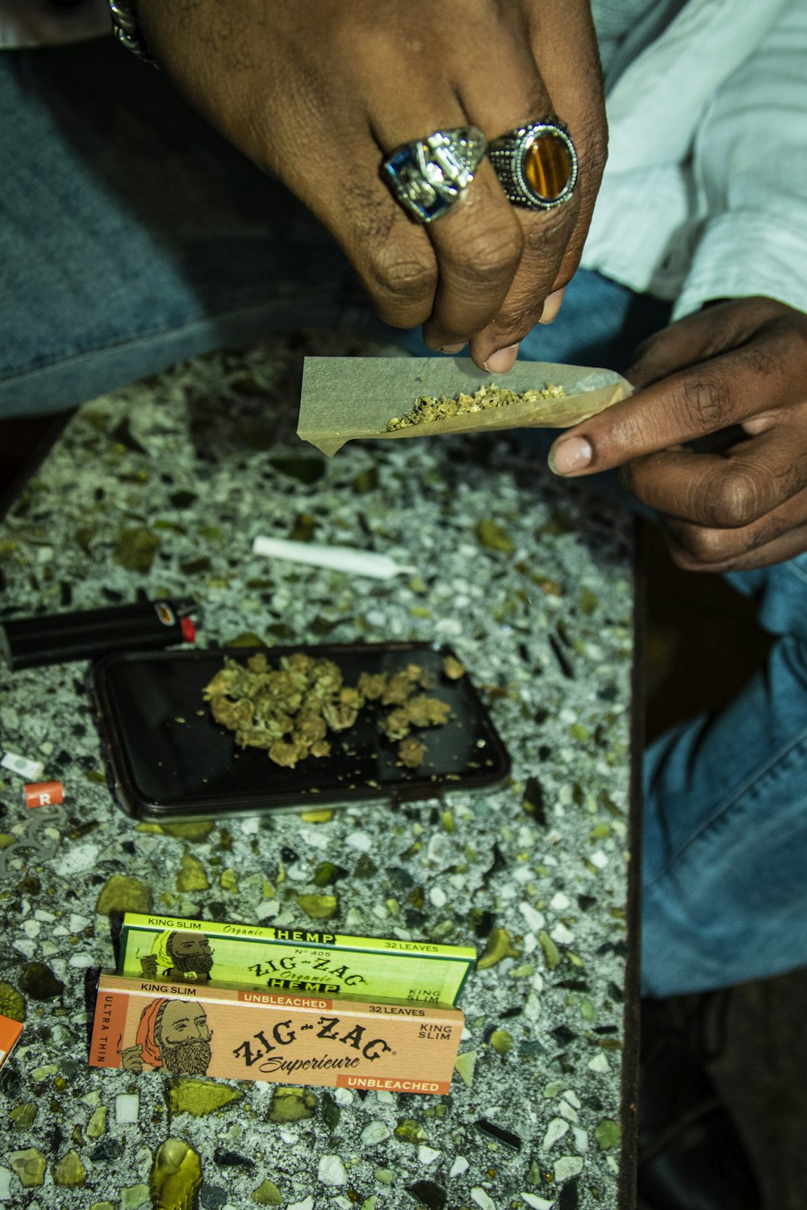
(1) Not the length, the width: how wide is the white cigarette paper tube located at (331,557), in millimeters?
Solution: 9
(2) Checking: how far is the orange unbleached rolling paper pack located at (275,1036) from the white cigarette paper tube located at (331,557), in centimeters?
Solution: 22.1
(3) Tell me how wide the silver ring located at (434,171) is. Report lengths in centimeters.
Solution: 2.0
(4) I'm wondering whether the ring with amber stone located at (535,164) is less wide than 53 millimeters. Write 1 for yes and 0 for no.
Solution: 1
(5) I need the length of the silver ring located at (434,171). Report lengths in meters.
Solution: 0.029
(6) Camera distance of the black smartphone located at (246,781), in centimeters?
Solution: 44.7
